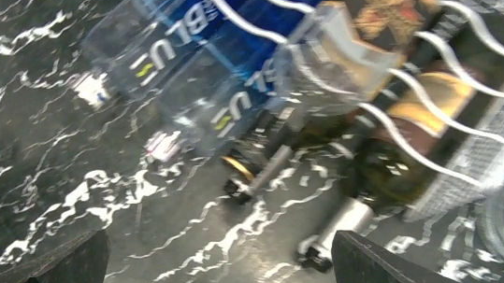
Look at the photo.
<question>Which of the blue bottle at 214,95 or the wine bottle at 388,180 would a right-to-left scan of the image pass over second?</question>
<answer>the blue bottle</answer>
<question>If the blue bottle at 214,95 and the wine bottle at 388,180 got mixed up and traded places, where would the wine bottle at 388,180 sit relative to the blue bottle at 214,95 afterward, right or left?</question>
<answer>left</answer>
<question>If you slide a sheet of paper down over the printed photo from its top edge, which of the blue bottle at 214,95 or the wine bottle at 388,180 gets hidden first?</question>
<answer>the blue bottle</answer>
